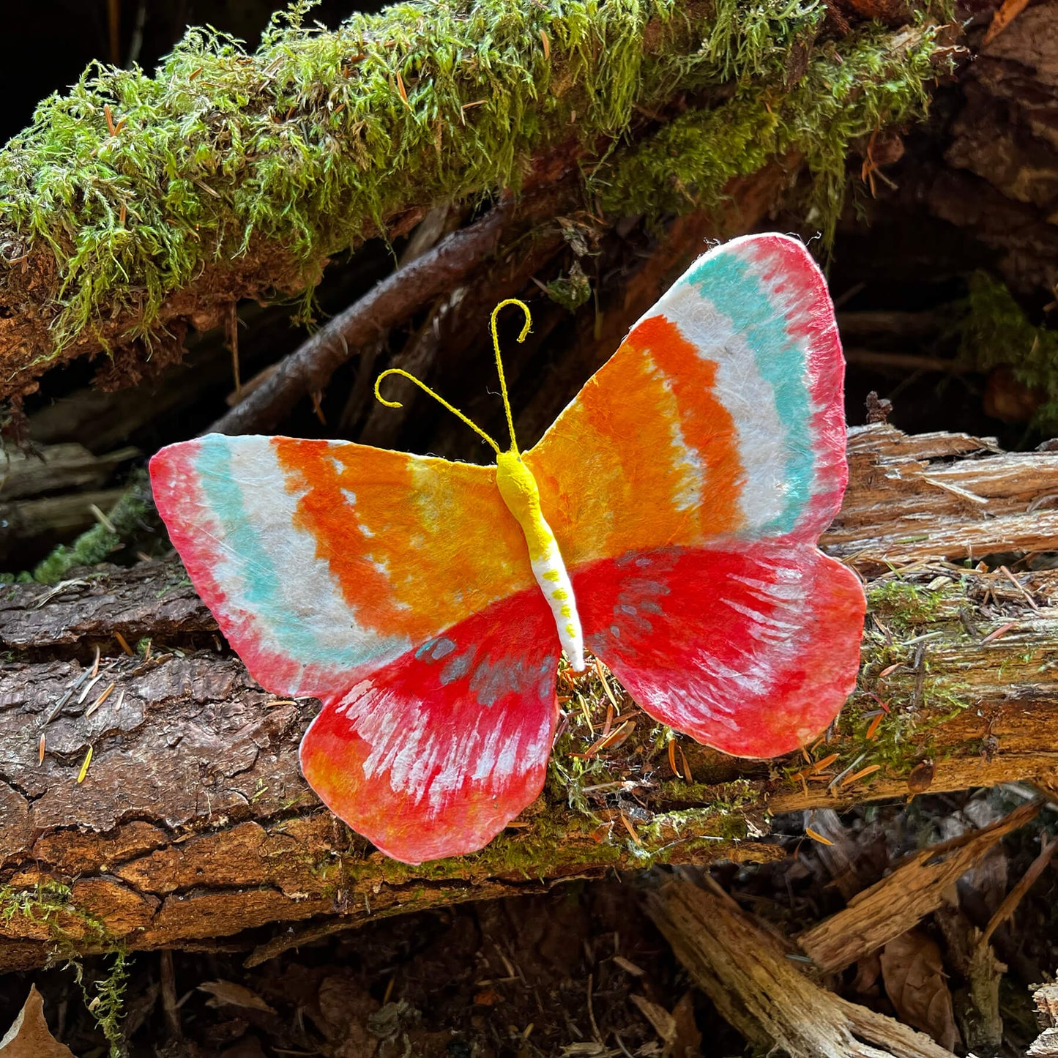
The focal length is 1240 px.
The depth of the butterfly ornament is 33.8 cm.
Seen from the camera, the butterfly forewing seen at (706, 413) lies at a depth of 34.8 cm.
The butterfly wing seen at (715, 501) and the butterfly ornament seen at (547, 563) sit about 5.3 cm from each other.
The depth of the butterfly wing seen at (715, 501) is 35.3 cm.
